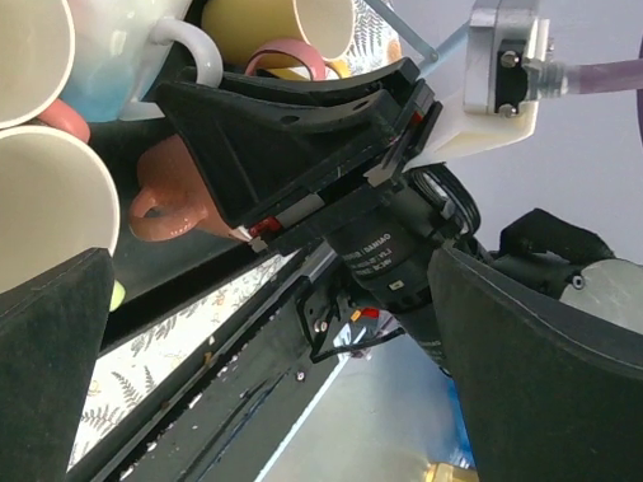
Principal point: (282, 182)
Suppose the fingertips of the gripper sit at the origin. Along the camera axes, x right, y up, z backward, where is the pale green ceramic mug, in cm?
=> (-15.0, 1.0, -14.4)
